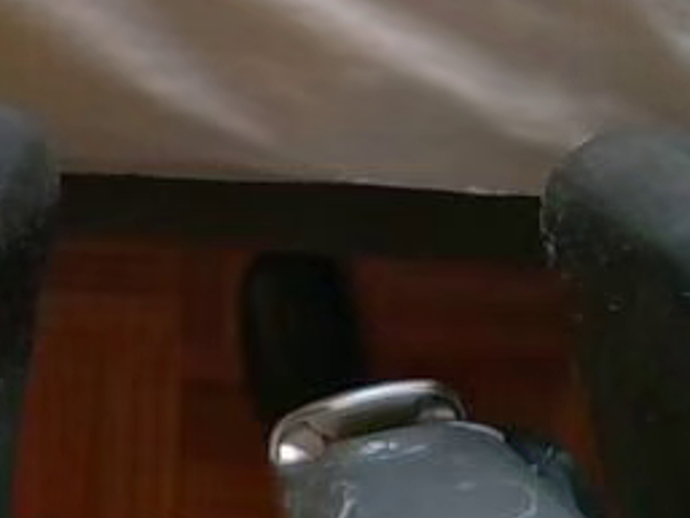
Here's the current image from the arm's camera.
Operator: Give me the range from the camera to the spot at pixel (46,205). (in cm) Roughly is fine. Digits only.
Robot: 10
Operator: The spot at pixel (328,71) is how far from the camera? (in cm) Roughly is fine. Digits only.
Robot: 27
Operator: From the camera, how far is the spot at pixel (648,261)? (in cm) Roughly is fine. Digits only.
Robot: 8
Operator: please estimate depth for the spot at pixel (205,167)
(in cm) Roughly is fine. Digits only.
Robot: 29
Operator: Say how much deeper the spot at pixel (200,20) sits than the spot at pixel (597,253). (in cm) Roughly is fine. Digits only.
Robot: 16
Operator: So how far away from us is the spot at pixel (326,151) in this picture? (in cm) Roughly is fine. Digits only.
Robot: 29
